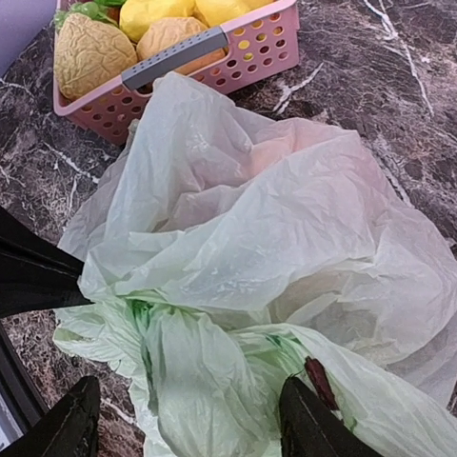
Please say if the pink slotted plastic basket at [260, 40] is on the left or right of the tool.
Right, that's it.
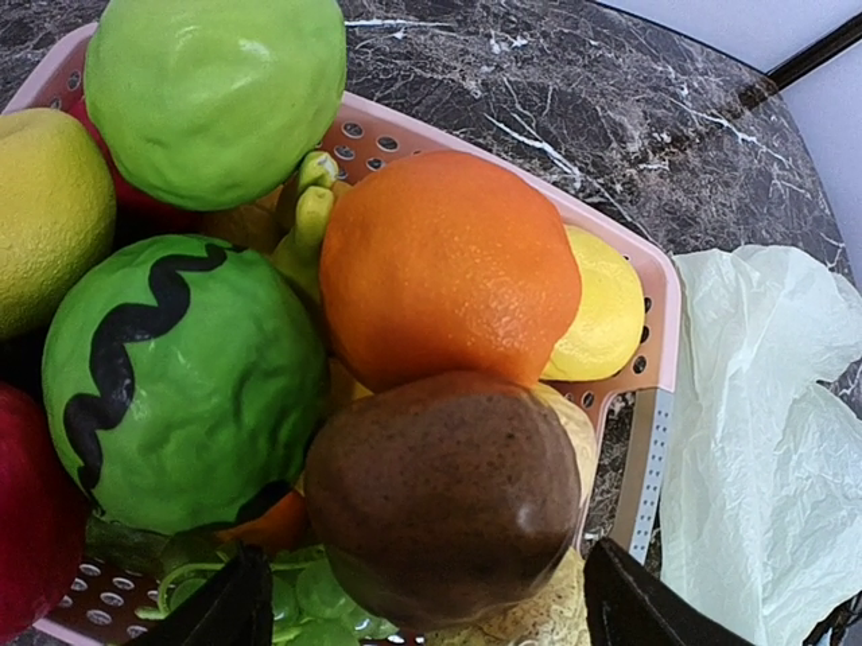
Please say if the pink basket at [369, 135] is on the left or right of the tool.
Left, that's it.
